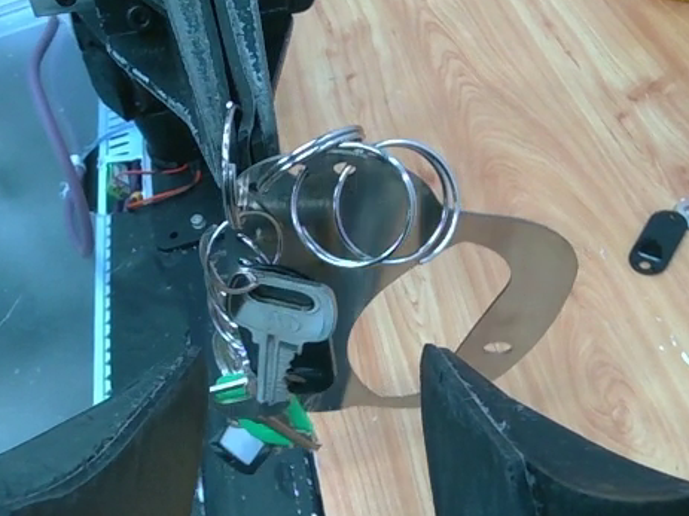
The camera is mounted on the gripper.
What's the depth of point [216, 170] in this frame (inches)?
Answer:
4.9 inches
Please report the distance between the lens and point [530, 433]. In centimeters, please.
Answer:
9.3 centimeters
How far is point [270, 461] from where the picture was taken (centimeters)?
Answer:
35.5 centimeters
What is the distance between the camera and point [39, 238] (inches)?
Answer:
19.1 inches
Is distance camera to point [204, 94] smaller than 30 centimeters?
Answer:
yes
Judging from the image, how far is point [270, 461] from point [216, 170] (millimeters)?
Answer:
267 millimeters
